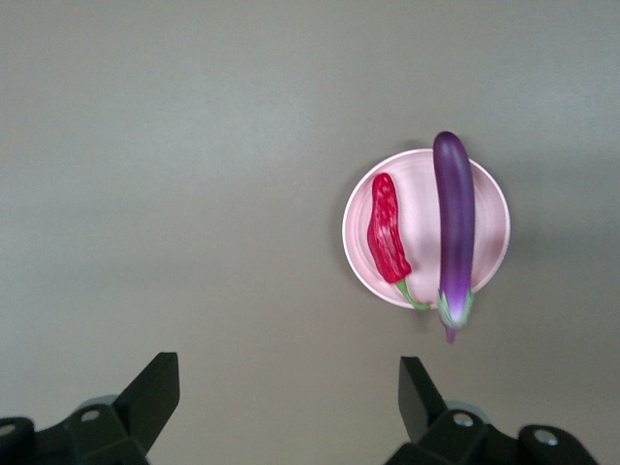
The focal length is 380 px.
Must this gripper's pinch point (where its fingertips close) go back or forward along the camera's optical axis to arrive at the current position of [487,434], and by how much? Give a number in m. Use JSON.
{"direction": "back", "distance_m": 0.064}

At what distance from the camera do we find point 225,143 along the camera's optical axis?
0.49 meters

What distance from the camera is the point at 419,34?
1.417 feet

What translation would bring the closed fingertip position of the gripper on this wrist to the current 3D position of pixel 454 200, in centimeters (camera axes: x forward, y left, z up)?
(23.8, -16.3, 10.2)

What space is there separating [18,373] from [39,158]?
1.195 feet

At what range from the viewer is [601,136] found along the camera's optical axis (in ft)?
1.41

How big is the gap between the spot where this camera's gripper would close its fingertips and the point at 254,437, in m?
0.50

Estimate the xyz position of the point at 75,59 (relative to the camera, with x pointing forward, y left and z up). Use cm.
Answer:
(49.0, 31.4, 23.3)

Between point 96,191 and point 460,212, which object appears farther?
point 96,191

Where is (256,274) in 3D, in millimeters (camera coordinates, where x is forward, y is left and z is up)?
(525, 79, -53)

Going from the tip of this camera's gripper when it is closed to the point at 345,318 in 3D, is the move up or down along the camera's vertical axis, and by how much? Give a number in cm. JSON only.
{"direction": "down", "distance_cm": 5.1}

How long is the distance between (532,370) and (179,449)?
55.4 centimetres

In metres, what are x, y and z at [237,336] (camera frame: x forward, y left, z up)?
(0.550, 0.110, -0.147)

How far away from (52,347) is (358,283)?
1.648 ft

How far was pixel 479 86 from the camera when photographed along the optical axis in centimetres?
43.6

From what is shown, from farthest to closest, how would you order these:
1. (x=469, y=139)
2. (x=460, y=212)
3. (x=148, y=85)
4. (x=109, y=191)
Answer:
(x=109, y=191)
(x=148, y=85)
(x=469, y=139)
(x=460, y=212)

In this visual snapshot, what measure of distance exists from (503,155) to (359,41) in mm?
219

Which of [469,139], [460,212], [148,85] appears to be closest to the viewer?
[460,212]

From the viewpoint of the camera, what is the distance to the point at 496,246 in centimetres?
45.8

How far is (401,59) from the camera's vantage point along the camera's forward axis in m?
0.44

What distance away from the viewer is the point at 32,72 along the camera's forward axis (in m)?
0.50

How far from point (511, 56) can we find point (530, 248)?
230 mm

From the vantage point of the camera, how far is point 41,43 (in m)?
0.49

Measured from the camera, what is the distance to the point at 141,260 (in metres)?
0.54

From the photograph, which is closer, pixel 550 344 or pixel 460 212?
pixel 460 212

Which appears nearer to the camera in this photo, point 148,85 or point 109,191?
point 148,85

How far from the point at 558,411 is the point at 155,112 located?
0.68 meters
